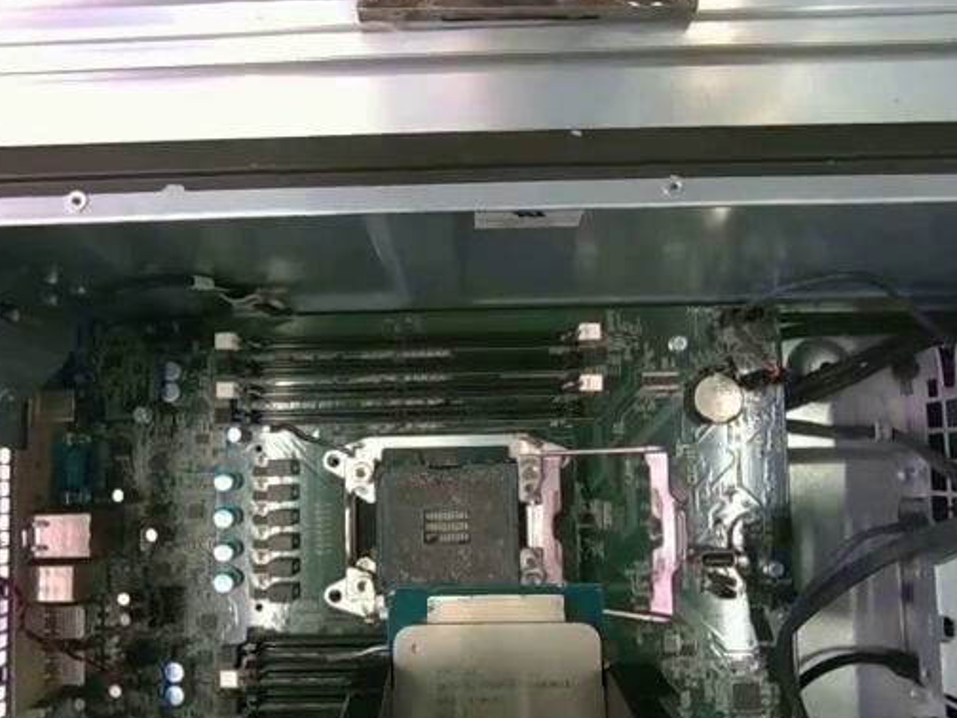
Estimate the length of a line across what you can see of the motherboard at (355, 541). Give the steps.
Real span ≈ 30.0 cm
Opposite edges: (32, 548), (785, 532)
Apparent span = √((785 − 32)² + (548 − 532)²) = 753 px
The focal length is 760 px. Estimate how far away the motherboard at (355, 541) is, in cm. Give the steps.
Depth = focal length × real span ÷ apparent span = 760 × 30.0 ÷ 753 = 30.3 cm
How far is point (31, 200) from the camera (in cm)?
17.5
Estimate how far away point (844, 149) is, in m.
0.172
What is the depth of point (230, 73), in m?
0.355
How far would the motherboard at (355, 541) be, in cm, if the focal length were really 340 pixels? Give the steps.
Depth = focal length × real span ÷ apparent span = 340 × 30.0 ÷ 753 = 13.5 cm
